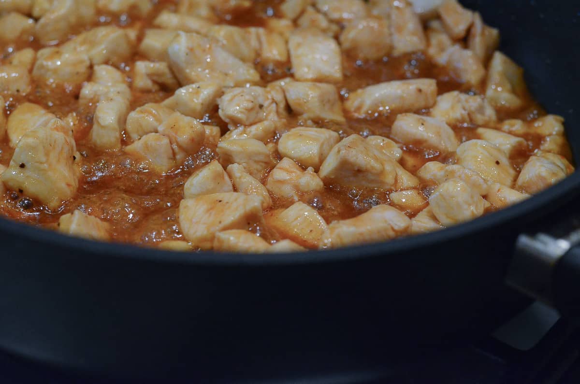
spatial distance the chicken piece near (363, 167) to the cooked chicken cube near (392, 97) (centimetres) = 7.1
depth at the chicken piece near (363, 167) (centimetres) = 38.7
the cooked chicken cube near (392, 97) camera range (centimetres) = 44.6
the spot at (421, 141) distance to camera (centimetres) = 42.2
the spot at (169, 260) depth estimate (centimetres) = 29.7
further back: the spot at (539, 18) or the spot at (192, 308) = spot at (539, 18)
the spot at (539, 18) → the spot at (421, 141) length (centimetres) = 10.1
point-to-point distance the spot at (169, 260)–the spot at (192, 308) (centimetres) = 2.4
